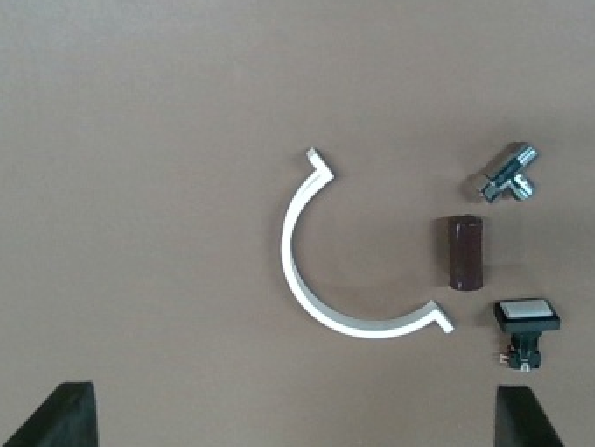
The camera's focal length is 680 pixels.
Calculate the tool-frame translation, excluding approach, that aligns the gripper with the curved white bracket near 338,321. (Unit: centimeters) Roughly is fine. 1cm to the right; 11cm down.
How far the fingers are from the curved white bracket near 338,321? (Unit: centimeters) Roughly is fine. About 44cm.
